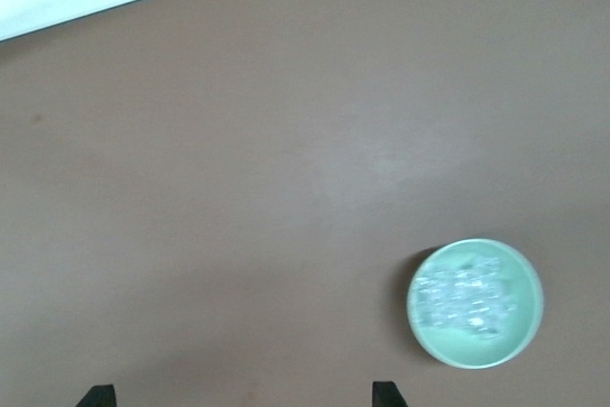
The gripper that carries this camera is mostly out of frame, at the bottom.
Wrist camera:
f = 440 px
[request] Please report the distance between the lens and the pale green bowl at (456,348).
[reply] 46.6 centimeters
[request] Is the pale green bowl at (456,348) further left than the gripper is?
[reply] no
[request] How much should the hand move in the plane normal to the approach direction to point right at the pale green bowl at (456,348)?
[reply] 21.1 centimeters to the right, 9.9 centimeters down
